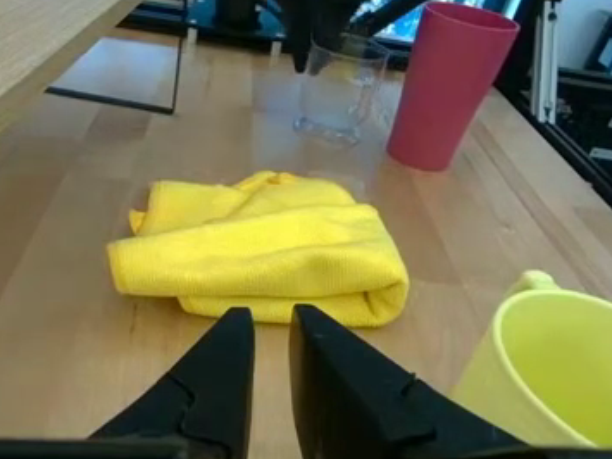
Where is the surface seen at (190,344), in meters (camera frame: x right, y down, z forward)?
(-0.063, 0.062, 0.295)

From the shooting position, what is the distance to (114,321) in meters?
0.29

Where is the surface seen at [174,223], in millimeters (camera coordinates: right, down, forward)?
(-86, -4, 353)

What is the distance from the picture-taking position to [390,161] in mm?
530

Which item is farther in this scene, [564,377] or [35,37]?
[564,377]

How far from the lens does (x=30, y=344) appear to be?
0.27 m

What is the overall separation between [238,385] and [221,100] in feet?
1.72

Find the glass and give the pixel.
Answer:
(338, 88)

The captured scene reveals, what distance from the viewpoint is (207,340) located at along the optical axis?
8.4 centimetres

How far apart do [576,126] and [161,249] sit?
657 millimetres

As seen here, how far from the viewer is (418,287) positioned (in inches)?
15.04

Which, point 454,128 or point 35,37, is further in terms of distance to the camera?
point 454,128

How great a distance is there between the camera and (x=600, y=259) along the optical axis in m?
0.47

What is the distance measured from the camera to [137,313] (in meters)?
0.30

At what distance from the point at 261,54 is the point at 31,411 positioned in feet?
1.86

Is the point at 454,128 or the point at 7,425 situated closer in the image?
the point at 7,425

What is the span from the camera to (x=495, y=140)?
626mm

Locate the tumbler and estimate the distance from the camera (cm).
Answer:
(449, 83), 48.5 cm

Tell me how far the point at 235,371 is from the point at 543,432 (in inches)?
6.07
